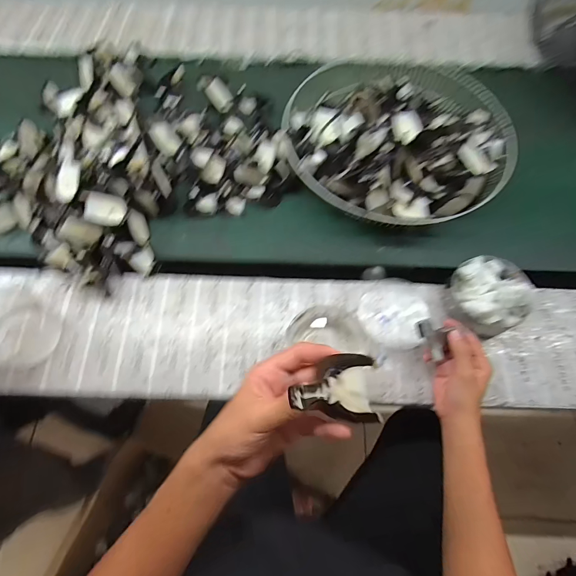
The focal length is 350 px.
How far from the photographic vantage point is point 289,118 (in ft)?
2.312

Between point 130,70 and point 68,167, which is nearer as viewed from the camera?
point 68,167

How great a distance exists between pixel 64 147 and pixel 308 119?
463mm

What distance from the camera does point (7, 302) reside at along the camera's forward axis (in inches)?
22.53

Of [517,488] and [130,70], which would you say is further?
[517,488]

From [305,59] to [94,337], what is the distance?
80.2 cm

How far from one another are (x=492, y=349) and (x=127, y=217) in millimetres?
661

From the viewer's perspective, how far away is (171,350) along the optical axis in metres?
0.556

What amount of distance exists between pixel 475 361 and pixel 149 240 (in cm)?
57.5

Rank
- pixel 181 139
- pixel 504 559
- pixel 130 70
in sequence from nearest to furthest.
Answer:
1. pixel 504 559
2. pixel 181 139
3. pixel 130 70

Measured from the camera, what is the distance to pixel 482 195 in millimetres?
642

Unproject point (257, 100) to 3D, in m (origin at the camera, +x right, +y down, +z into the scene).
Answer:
(-0.070, -0.424, 0.786)

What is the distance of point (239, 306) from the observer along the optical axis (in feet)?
1.926

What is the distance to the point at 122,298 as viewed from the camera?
1.928ft

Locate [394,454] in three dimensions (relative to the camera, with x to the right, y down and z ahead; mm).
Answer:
(211, 328, 688)

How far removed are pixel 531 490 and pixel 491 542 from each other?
148.3cm

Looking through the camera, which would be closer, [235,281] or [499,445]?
[235,281]

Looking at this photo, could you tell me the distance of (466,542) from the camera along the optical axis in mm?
403

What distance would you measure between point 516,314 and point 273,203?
46.3cm

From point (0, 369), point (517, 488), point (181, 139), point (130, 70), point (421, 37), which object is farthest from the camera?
point (517, 488)

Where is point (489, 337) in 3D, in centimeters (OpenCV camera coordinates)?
(33.3, 8.1, 57.4)

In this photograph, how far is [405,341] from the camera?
0.562 metres

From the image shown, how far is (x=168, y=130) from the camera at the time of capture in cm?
67.8
